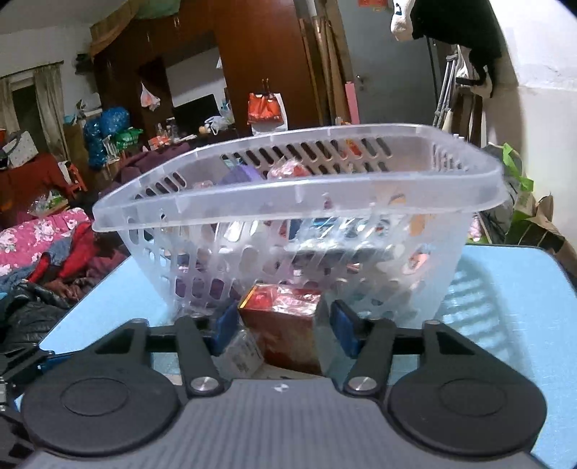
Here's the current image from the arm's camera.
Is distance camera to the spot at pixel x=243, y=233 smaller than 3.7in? No
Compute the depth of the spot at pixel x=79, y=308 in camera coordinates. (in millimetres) The camera is 274mm from the spot at pixel x=79, y=308.
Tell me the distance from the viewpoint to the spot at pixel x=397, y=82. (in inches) The camera is 77.2in from the spot at pixel x=397, y=82.
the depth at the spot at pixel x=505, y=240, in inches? Looks like 20.8in.
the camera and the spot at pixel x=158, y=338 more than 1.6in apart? Yes
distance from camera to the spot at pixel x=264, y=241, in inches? It's 5.9in away.
